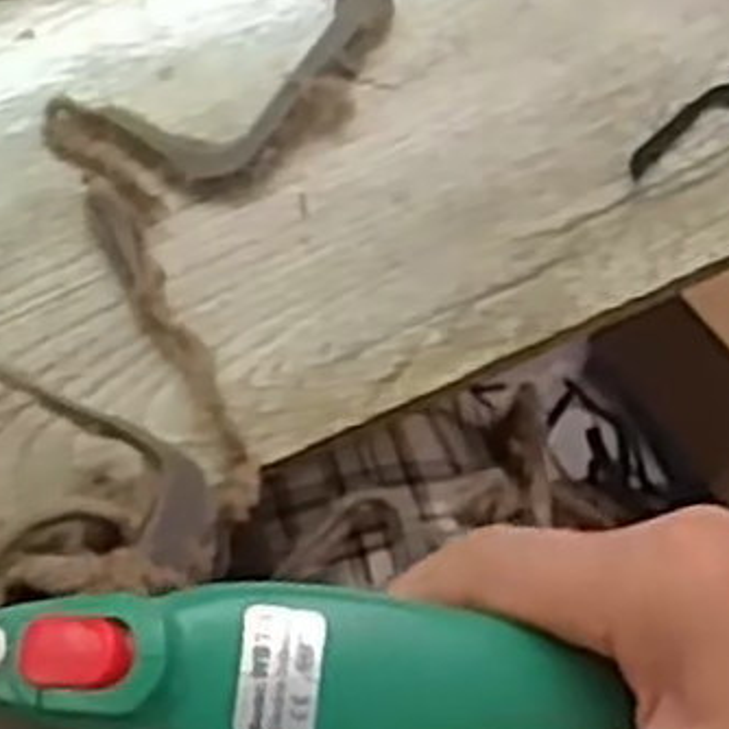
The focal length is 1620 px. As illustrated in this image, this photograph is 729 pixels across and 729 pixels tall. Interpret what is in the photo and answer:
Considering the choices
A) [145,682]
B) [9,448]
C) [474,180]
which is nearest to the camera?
[145,682]

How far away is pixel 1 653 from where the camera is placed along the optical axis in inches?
13.00

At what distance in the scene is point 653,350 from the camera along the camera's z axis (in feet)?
3.45

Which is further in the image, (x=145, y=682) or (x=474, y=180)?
(x=474, y=180)

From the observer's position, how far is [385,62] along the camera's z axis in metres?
0.53

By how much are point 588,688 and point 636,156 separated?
0.24m

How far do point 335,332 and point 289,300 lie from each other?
0.058 ft

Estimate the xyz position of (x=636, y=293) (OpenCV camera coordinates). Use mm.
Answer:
(83, -22, 511)

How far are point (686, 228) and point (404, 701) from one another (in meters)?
0.24

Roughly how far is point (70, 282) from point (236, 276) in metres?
0.05

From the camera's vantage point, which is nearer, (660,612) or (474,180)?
(660,612)

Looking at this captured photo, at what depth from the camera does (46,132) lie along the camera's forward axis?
19.95 inches

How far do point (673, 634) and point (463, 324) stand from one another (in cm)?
19.3

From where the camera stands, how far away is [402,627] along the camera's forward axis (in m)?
0.33

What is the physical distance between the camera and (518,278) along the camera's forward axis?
510mm

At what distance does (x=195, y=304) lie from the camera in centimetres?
48.9

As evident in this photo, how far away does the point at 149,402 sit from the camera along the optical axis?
1.560ft

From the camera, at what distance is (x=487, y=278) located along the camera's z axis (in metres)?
0.51

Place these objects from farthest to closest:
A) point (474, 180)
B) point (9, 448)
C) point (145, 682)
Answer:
point (474, 180) > point (9, 448) > point (145, 682)

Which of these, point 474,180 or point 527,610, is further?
point 474,180

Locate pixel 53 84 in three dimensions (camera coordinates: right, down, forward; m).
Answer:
(-0.101, -0.091, 0.516)

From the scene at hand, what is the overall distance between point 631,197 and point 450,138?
60 mm

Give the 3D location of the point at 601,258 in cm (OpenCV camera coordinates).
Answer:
(7.3, -3.3, 51.5)
